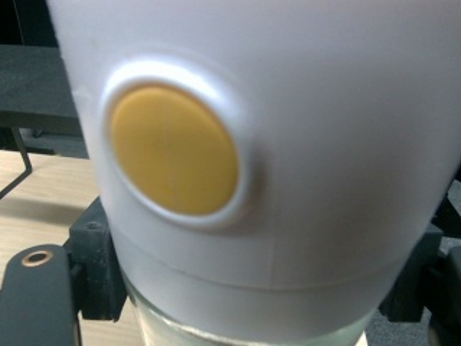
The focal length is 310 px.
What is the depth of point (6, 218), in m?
0.447
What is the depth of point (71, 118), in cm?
23.2
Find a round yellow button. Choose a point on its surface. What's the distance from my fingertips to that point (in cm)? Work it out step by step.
Where the fingertips would meet: pixel (236, 191), depth: about 11.2 cm
Round yellow button: pixel (172, 143), depth: about 4.4 cm
Ahead = object depth - fingertip depth = 4.4 - 11.2 = -6.8 cm
Right of the fingertips: about -1.4 cm
Down from the fingertips: about -1.1 cm
Total distance = sqrt(ahead^2 + right^2 + down^2) = sqrt((-6.8)^2 + (-1.4)^2 + (-1.1)^2) = 7.0 cm
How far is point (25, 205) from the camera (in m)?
0.471
